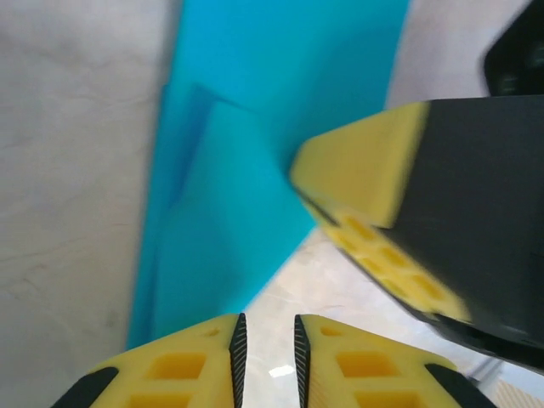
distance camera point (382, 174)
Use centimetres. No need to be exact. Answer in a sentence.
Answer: Relative to the camera, point (382, 174) sits at a depth of 8 cm.
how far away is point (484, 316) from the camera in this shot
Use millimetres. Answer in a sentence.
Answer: The depth of point (484, 316) is 73 mm.
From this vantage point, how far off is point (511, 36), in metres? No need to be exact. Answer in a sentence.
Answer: Relative to the camera, point (511, 36) sits at a depth of 0.13 m.
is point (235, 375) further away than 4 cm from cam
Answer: yes
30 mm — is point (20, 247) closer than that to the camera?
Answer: no
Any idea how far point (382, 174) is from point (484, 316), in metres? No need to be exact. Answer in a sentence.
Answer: Point (382, 174) and point (484, 316) are 0.04 m apart.
